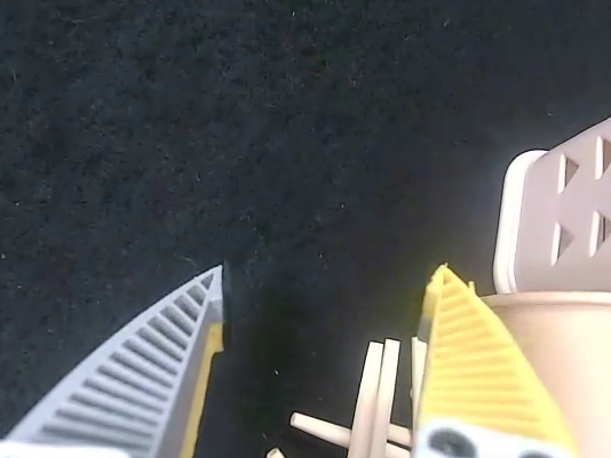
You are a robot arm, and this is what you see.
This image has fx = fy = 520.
Compute the depth of the surface at <524, 18> in camera coordinates. Measure in centimeters. No need to be exact. Tell me briefly. Close to 23 cm.
The surface at <98, 258> or the cup at <594, 363>, which one's closer? Answer in a sentence. It looks like the cup at <594, 363> is nearer.
Which lies at a shorter distance from the camera: the surface at <363, 53> or the surface at <6, 352>? Answer in a sentence. That's the surface at <6, 352>.
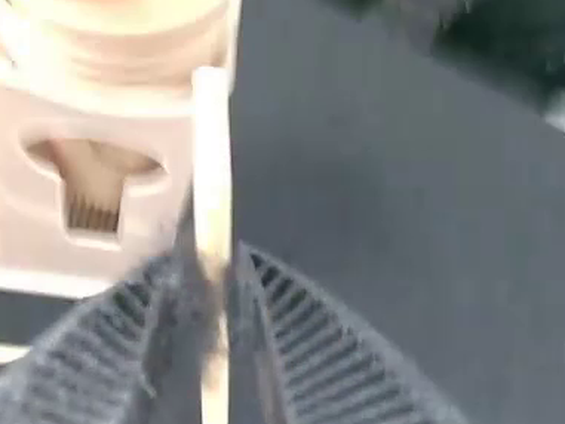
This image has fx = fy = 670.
Compute the depth of the surface at <285, 111> in camera coordinates. Measure in centimeters. No need to be exact. Tell me briefly. Close to 40 cm.
The surface at <276, 148> or the surface at <111, 384>, which one's closer? Answer in a sentence. It looks like the surface at <111, 384> is nearer.
Which lies at a shorter distance from the camera: the surface at <92, 325> or the surface at <423, 157>? Answer in a sentence. That's the surface at <92, 325>.
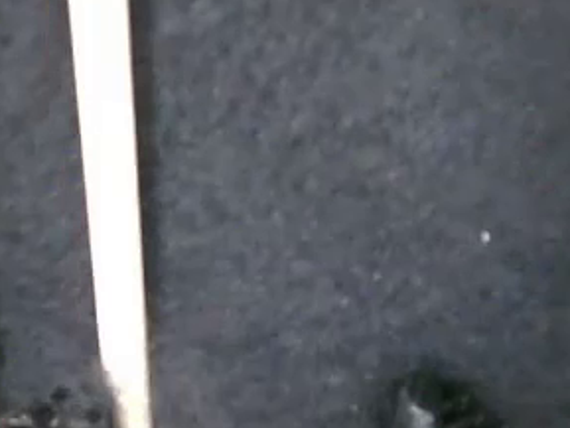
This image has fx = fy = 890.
Compute the depth of the chopstick at <103, 154> in camera coordinates. Measure in centimeters. No need to be exact. Tell me briefly. Close to 10 cm.
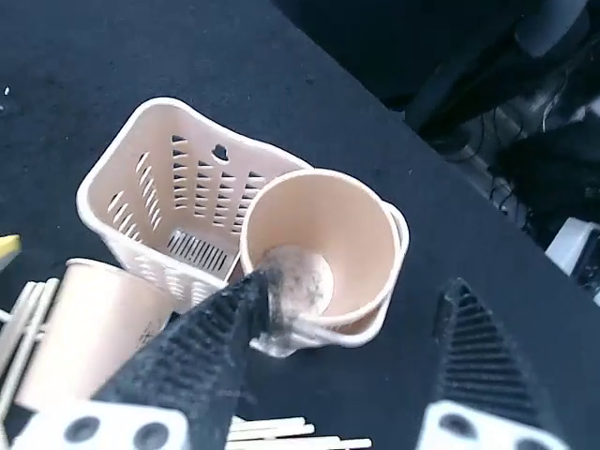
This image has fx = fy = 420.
Compute the depth of the surface at <304, 412> in camera coordinates. Measure in centimeters. No need to be exact. Tell me briefly. Close to 32 cm.
